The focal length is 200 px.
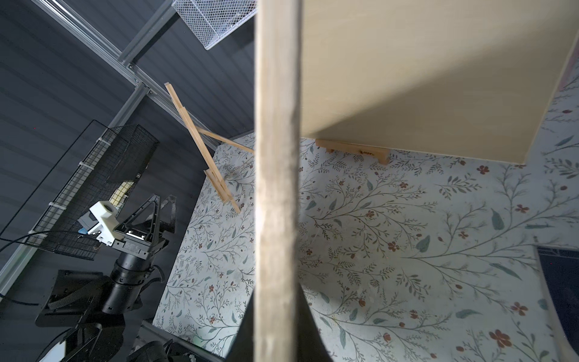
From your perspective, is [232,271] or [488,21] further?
[232,271]

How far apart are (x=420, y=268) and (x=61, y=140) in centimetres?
95.8

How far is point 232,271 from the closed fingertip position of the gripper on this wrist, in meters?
0.558

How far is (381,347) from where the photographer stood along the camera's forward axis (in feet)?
1.104

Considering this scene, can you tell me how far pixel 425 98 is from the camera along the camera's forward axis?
1.140 ft

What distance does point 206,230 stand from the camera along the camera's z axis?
754mm

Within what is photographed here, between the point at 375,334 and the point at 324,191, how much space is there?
297 mm

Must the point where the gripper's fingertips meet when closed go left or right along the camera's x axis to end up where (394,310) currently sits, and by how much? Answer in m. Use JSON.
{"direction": "right", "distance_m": 0.197}

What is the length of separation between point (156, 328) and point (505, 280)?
2.868 ft

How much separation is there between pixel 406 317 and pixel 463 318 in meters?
0.076

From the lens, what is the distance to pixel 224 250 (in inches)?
25.70

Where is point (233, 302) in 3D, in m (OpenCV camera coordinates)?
(-0.125, 0.310, 0.541)

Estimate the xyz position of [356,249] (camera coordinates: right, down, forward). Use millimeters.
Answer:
(162, 144, 431)

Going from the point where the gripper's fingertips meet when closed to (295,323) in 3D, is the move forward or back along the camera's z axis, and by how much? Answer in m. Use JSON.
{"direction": "back", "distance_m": 0.044}

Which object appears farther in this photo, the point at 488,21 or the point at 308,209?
the point at 308,209

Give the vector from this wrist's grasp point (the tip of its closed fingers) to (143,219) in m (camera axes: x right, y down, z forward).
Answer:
(-0.242, 0.018, 0.264)

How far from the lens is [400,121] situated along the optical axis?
394mm

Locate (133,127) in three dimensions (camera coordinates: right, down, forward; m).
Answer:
(-0.547, -0.175, 0.752)

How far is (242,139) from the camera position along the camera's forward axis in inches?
36.65

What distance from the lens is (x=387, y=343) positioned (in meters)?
0.335

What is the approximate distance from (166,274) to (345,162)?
0.765m

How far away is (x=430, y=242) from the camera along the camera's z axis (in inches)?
14.50

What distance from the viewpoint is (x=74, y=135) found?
2.040 feet

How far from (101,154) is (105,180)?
0.268 feet

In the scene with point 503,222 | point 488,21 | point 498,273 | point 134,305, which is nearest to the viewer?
point 488,21

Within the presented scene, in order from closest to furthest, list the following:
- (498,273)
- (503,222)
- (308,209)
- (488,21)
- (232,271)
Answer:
(488,21)
(498,273)
(503,222)
(308,209)
(232,271)

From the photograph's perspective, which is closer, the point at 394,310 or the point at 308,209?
the point at 394,310
